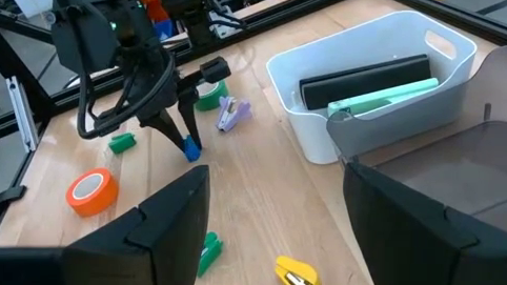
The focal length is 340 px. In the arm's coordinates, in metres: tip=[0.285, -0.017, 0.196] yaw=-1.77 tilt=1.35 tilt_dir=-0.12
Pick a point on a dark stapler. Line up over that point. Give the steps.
Dark stapler: at (366, 82)
Where the gripper would land: below the picture
Gap right in the picture: about 0.088 m
Gap up in the picture: about 0.275 m
Picture right, in the arm's axes = (cos(yaw), sin(yaw)) = (cos(-1.77), sin(-1.77)) = (-0.198, -0.980)
Picture up, in the arm's axes = (-sin(yaw), cos(yaw)) = (0.980, -0.198)
Move = gap right * picture right + gap up * picture up = 0.088 * (-0.198, -0.980) + 0.275 * (0.980, -0.198) = (0.252, -0.141) m
New position = tip + move = (0.285, -0.017) + (0.252, -0.141) = (0.537, -0.158) m
Length of the move = sqrt(0.252^2 + (-0.141)^2) = 0.289 m
Lined up before the move (within 0.02 m)? 0.289 >= 0.02, so no
